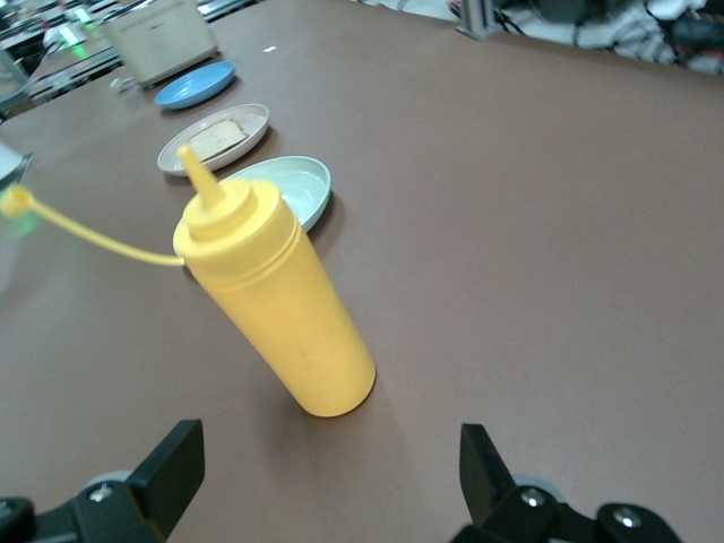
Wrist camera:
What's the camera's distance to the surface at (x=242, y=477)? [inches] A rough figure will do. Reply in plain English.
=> The camera sees the surface at (x=242, y=477) at a depth of 12 inches.
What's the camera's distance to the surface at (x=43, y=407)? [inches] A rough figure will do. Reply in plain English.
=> The camera sees the surface at (x=43, y=407) at a depth of 16 inches.
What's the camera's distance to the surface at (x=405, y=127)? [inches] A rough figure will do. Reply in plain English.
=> The camera sees the surface at (x=405, y=127) at a depth of 23 inches.
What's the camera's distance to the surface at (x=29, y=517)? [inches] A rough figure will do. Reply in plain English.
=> The camera sees the surface at (x=29, y=517) at a depth of 4 inches.
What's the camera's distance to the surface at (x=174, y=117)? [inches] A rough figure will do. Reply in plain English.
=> The camera sees the surface at (x=174, y=117) at a depth of 37 inches.
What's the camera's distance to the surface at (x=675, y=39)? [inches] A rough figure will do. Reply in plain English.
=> The camera sees the surface at (x=675, y=39) at a depth of 20 inches.
